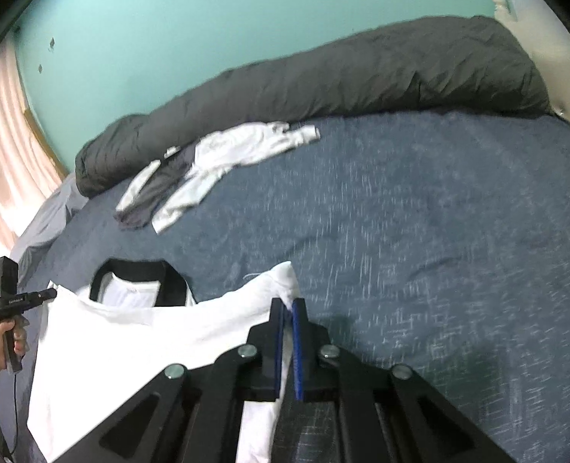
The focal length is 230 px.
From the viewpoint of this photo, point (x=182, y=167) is 53.7 centimetres away.
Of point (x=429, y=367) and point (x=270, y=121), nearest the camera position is point (x=429, y=367).
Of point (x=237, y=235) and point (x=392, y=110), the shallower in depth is point (x=237, y=235).
